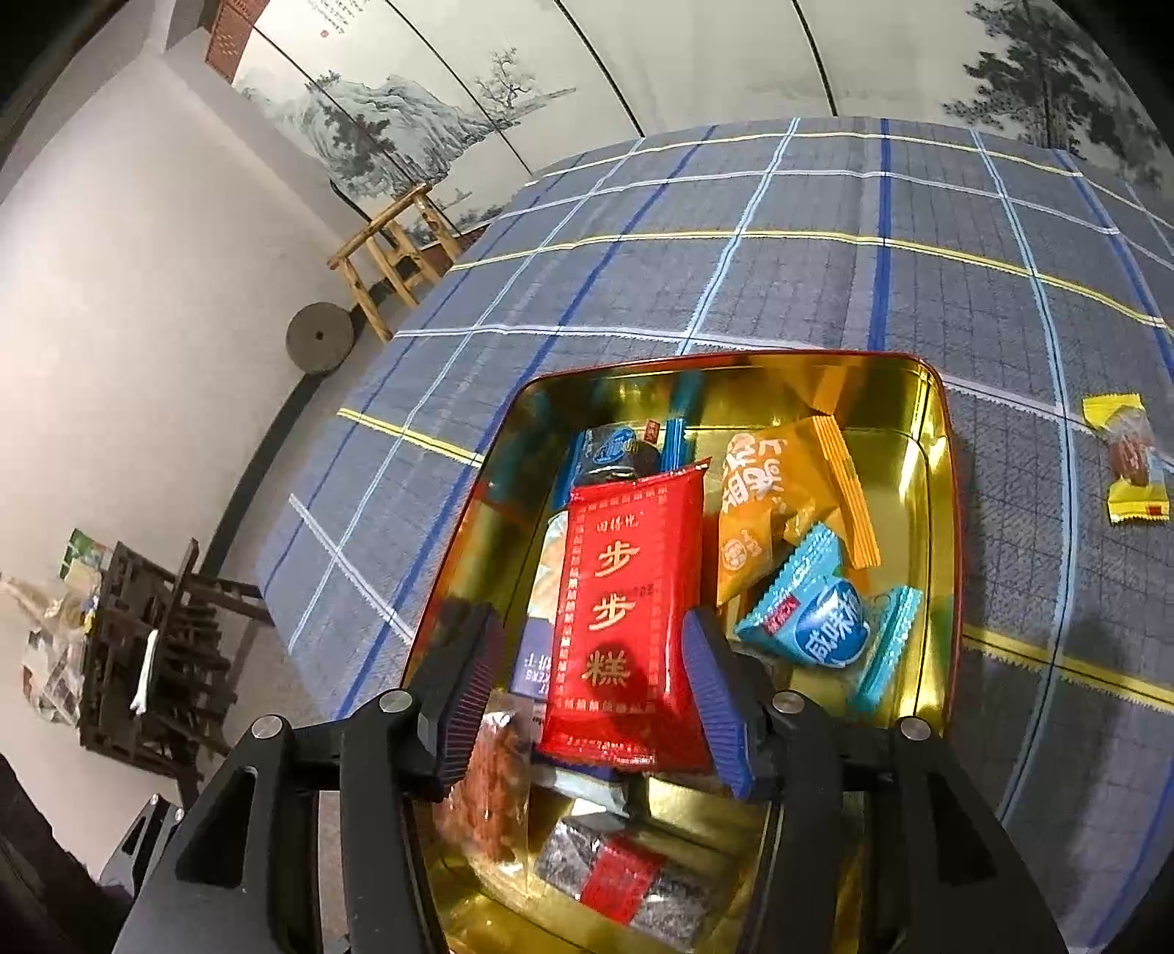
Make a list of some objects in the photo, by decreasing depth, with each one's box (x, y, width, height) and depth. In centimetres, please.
- dark blue snack packet: [573, 422, 87, 65]; 19.7 cm
- clear packet of nuts: [434, 691, 97, 187]; 13.6 cm
- orange snack packet: [717, 415, 163, 190]; 13.6 cm
- red snack packet: [538, 462, 172, 309]; 13.3 cm
- light blue candy packet: [734, 524, 134, 145]; 12.1 cm

